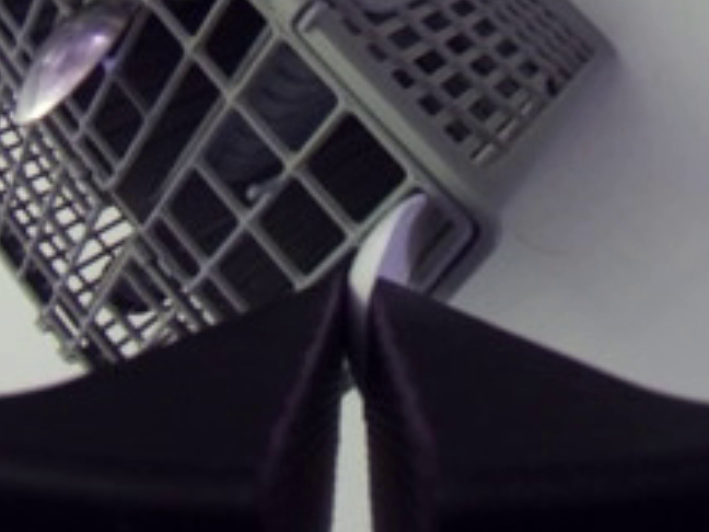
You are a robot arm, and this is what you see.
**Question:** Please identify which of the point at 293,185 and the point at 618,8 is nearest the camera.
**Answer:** the point at 293,185

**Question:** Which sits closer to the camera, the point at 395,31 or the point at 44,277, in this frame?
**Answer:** the point at 395,31

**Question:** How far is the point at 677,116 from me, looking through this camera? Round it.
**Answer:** 8 inches

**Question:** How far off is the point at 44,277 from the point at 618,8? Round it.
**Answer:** 8 inches

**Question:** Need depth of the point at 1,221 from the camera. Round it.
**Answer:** 8 inches

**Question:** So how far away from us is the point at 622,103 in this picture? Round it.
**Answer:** 9 inches

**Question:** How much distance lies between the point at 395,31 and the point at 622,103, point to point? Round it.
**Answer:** 4 inches

